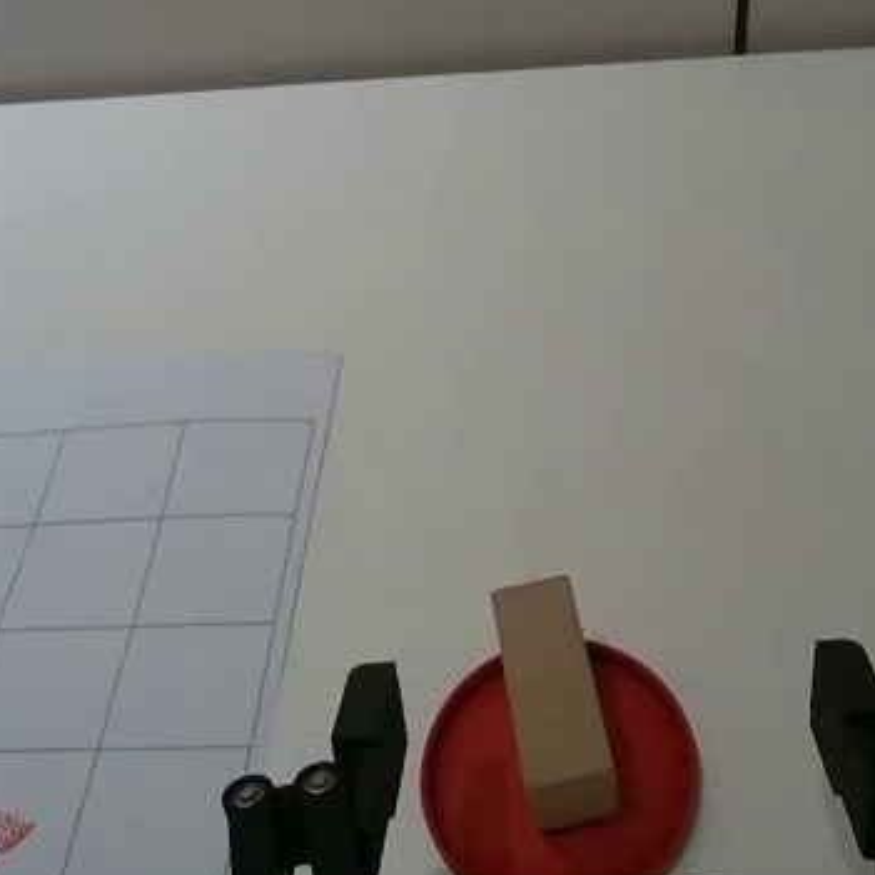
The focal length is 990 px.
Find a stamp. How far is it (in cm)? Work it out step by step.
Location: (552, 701)
Edge pixels: (530, 580), (579, 825)
Span in the image = √((579 − 530)² + (825 − 580)²) = 250 px
Physical span ≈ 5.7 cm
Distance from the camera = focal length × physical span ÷ span in the image = 990 × 5.7 ÷ 250 = 22.6 cm
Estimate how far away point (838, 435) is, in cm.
29.6
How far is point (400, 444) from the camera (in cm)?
30.2
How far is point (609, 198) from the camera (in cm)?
35.1
